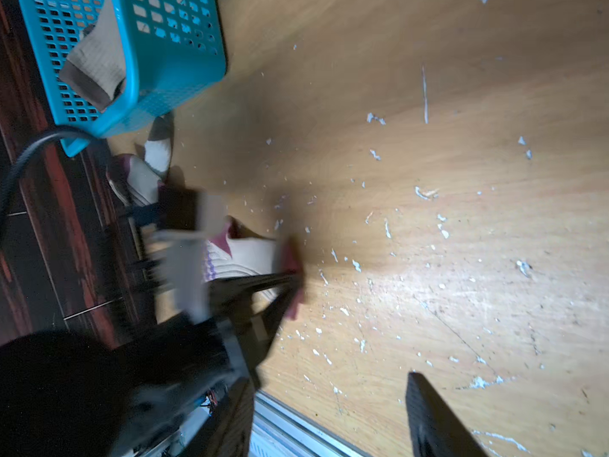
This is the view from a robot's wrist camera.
### I need to know: is the blue basket at (173, 39) nearer the camera than the spot at (466, 184) is?
No.

### What's the distance from my viewpoint to the spot at (546, 172)? Tell me briefly.
About 143 mm from the camera.

### Depth estimate for the spot at (319, 305), please. Tell me briefly.
Estimated at 289 mm.

